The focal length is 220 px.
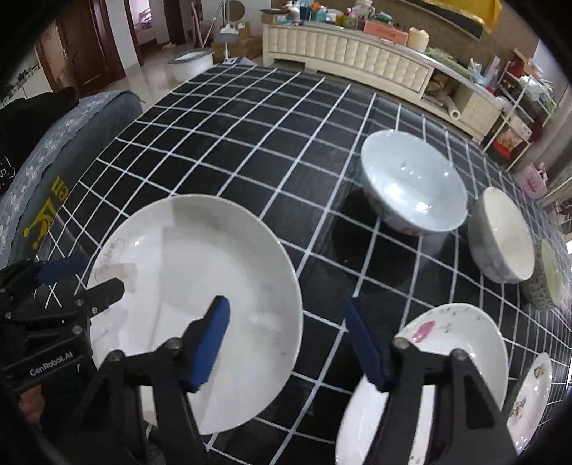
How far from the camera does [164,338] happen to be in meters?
0.14

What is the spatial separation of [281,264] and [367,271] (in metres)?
0.08

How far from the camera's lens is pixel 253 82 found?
0.31 metres

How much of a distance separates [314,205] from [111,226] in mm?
218

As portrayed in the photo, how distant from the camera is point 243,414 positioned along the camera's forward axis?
10.0 cm

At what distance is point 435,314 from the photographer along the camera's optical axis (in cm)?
12.8

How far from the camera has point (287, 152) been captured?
22.7 cm

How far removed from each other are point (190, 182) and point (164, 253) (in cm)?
8.4

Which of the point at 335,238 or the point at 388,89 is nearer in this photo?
the point at 335,238

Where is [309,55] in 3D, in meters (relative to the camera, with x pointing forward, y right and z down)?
(1.063, 0.151, -1.259)

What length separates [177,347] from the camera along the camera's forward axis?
0.225ft

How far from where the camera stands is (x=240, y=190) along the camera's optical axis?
0.20m

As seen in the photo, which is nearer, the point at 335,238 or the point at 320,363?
the point at 320,363

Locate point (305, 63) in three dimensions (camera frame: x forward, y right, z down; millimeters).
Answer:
(1121, 125, -1232)

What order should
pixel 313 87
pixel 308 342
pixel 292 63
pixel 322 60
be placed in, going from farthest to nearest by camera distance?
pixel 292 63
pixel 322 60
pixel 313 87
pixel 308 342

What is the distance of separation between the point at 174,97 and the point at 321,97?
260 millimetres

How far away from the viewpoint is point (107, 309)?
12.9 cm
